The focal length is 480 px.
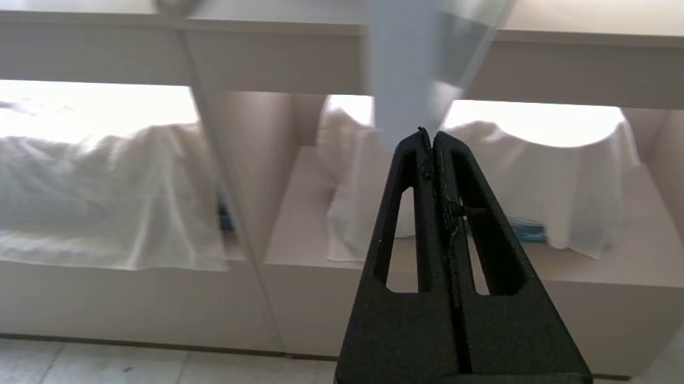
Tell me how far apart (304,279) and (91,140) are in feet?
1.545

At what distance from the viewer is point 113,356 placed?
4.136 feet

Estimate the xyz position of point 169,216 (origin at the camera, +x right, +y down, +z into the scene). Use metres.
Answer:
(-0.314, 0.044, 0.924)

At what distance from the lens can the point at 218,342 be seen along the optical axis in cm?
119.0

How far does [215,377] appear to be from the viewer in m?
1.201

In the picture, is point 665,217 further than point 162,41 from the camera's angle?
Yes

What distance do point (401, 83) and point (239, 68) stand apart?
36.2cm

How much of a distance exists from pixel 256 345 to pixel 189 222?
40.6 centimetres

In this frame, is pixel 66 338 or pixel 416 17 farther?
pixel 66 338

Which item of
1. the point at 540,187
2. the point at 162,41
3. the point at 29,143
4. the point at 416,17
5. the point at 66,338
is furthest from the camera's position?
the point at 66,338

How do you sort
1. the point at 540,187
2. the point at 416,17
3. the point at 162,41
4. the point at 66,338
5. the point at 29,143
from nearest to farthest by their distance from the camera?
the point at 416,17 → the point at 162,41 → the point at 540,187 → the point at 29,143 → the point at 66,338

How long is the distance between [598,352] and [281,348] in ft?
2.373

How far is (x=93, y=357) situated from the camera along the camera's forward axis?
1267 mm

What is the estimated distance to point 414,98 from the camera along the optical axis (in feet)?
1.003

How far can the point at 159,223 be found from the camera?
93.6 cm

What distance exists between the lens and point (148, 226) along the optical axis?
939mm

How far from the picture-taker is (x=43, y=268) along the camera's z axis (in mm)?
1033

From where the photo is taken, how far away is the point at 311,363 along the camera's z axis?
1.202 m

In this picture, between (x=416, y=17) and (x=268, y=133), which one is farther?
(x=268, y=133)

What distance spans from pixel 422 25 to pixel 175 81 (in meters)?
0.466

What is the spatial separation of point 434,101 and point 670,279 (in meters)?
0.785

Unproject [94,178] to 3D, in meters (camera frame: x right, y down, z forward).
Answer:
(-0.456, -0.027, 0.941)

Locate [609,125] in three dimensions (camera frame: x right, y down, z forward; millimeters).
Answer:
(449, -112, 757)
